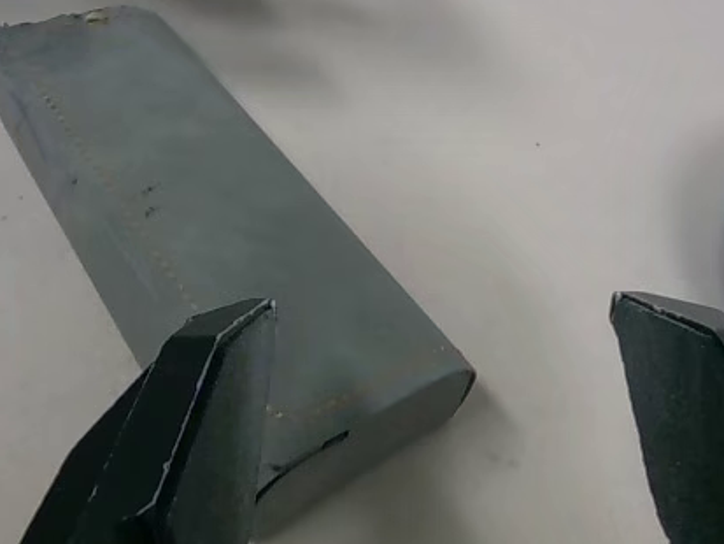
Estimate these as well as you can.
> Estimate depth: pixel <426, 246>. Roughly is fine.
20 centimetres
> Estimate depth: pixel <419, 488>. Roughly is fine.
16 centimetres
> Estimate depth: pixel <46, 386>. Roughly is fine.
16 centimetres
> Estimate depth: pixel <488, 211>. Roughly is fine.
22 centimetres
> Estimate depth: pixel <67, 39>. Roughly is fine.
21 centimetres
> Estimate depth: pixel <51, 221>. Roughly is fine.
19 centimetres
